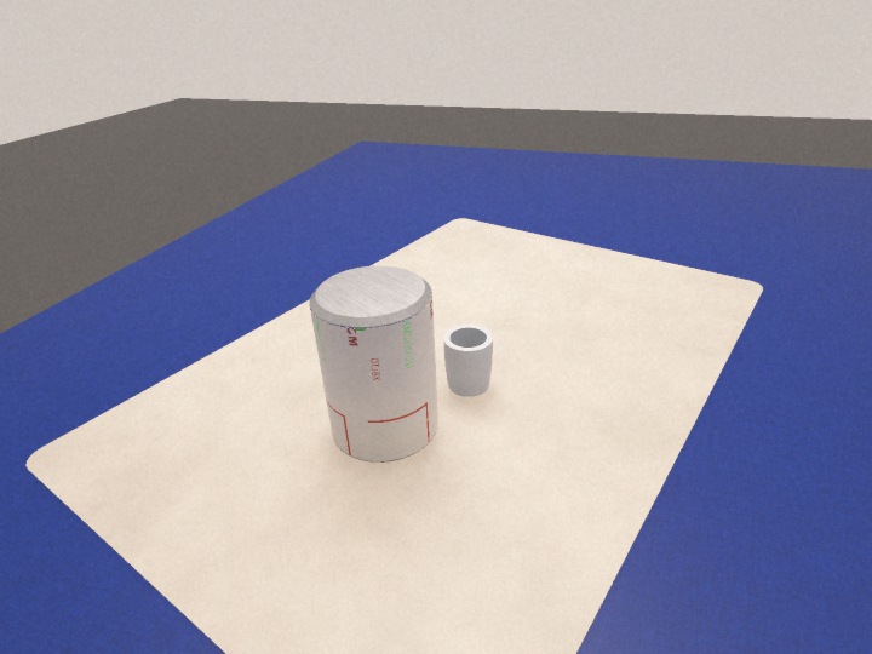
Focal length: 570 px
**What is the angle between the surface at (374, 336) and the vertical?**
0 degrees

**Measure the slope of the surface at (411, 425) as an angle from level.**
90 degrees

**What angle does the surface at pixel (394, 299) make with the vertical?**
90 degrees

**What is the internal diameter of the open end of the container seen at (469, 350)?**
3 cm

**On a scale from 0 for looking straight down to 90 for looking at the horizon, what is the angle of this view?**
59 degrees

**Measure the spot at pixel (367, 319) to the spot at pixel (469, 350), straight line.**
11 cm

